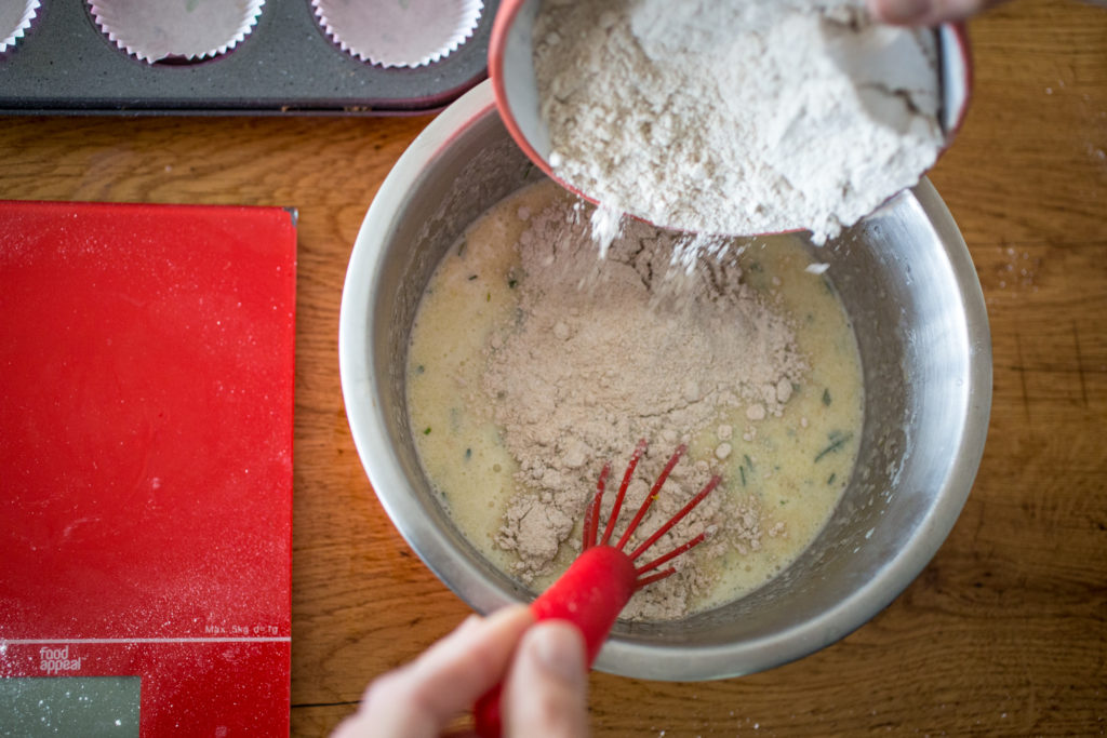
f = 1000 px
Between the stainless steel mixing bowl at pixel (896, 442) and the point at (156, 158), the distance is 0.320 metres.
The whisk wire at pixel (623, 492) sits 0.375 metres from the camera.
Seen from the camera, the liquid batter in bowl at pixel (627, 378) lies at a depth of 0.394 metres.
